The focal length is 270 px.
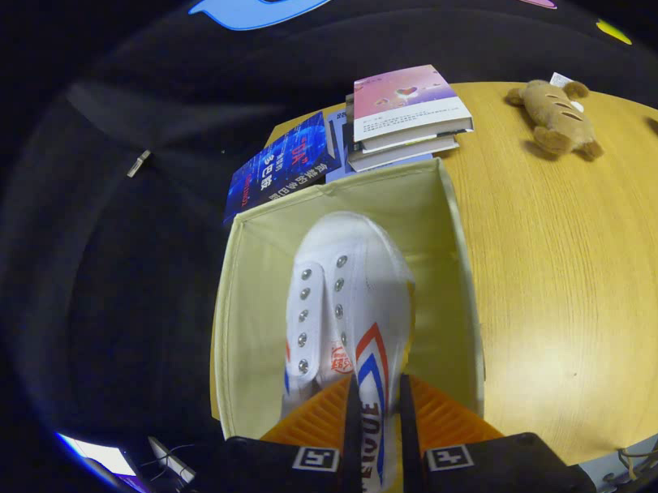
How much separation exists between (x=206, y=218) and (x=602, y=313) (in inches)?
40.88

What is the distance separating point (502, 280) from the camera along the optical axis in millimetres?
260

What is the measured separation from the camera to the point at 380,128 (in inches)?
13.09

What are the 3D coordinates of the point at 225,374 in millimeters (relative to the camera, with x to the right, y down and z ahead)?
(-95, 118, 190)

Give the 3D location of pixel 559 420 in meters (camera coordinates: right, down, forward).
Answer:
(0.240, 0.215, 0.141)

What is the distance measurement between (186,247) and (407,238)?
0.76m

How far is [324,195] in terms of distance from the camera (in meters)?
0.21

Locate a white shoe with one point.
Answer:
[344,297]

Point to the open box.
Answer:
(462, 280)

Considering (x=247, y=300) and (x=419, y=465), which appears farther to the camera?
(x=247, y=300)

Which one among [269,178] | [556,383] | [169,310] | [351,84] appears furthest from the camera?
[169,310]

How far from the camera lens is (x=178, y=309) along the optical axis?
0.73 m

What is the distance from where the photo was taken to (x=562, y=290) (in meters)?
0.21

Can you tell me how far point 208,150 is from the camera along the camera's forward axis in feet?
2.67

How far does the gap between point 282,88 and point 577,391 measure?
0.94 m

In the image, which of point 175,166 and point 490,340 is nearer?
point 490,340

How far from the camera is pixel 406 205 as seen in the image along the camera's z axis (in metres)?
0.22

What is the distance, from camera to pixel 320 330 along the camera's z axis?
0.14 m

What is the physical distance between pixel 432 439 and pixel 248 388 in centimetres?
18.8
